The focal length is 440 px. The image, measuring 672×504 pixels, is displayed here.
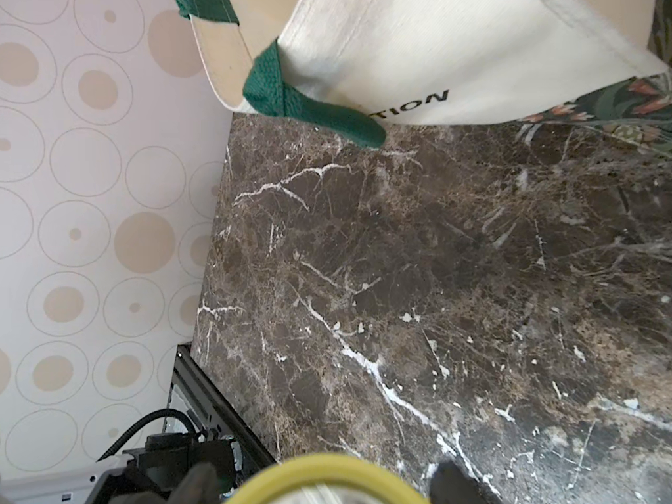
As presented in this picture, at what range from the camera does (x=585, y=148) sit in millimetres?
294

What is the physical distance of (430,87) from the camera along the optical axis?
0.21 meters

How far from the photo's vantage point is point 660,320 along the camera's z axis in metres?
0.25

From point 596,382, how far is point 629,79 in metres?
0.17

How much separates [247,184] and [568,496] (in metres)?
0.56

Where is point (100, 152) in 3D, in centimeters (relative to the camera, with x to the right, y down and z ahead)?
(-39.3, -15.6, 71.9)

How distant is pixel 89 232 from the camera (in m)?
0.73

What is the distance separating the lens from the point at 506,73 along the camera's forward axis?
0.20 meters

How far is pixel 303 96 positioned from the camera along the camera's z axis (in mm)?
190

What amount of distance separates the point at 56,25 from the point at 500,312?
735 millimetres

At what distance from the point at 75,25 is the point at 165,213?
1.011ft

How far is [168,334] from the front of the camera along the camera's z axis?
84.1 centimetres

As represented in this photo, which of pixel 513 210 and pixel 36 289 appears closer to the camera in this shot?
pixel 513 210

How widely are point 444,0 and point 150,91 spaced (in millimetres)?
714

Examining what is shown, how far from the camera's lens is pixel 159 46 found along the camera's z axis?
29.32 inches

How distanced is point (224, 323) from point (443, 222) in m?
0.45

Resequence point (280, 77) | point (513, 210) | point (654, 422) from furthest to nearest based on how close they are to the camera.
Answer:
point (513, 210) > point (654, 422) > point (280, 77)

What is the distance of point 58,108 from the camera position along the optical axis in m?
0.67

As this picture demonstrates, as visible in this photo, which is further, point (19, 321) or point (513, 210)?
point (19, 321)

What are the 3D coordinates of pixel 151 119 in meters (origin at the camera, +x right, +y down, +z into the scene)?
(-0.324, -0.217, 0.756)

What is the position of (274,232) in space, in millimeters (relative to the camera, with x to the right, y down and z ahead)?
(-86, -26, 608)

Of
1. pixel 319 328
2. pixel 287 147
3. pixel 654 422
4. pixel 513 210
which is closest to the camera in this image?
pixel 654 422
